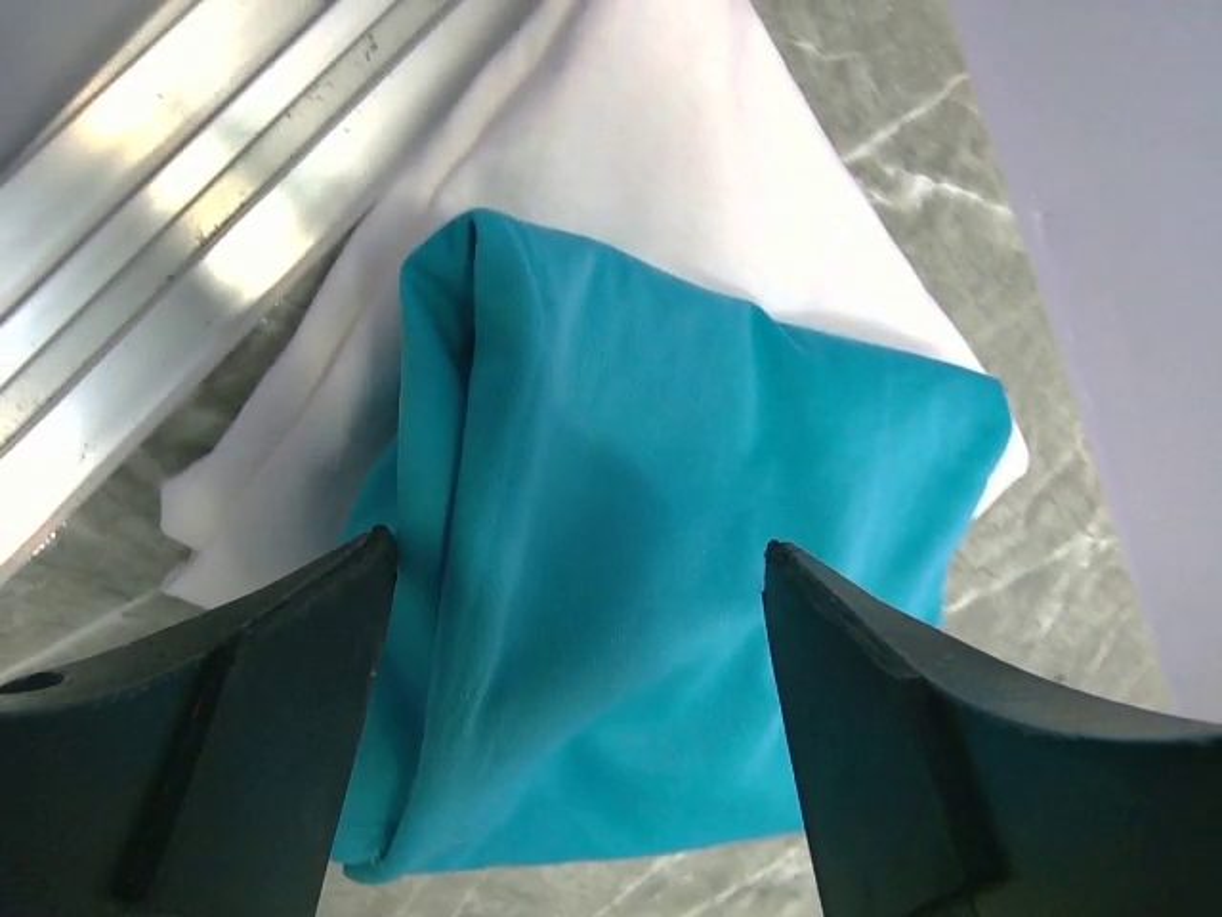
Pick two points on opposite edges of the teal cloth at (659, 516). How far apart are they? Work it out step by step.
Physical size ≈ 17.5 cm
Edges: (565, 860), (721, 296)
Size in pixels = √((721 − 565)² + (860 − 296)²) = 585 px
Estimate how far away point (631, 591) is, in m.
0.183
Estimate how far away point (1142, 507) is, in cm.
43.8
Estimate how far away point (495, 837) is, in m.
0.209
